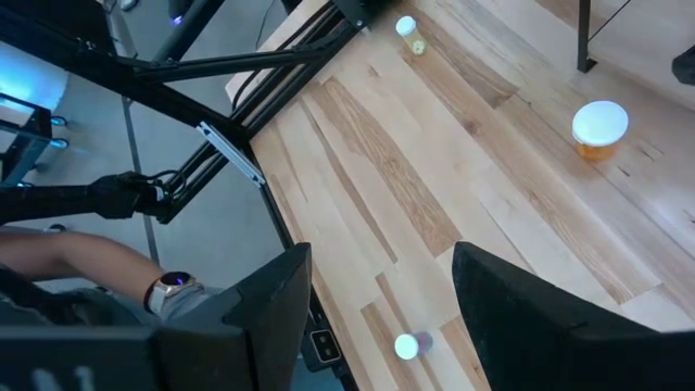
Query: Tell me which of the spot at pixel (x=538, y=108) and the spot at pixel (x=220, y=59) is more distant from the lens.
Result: spot at pixel (x=220, y=59)
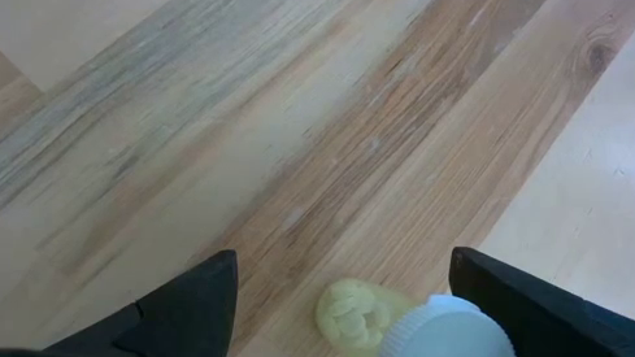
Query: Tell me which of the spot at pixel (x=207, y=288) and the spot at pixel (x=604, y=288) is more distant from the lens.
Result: spot at pixel (x=604, y=288)
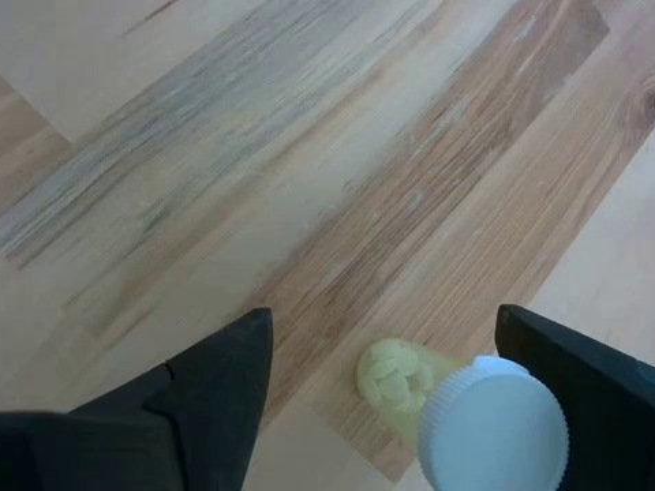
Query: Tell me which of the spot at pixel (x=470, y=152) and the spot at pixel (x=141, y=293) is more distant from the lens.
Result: spot at pixel (x=470, y=152)
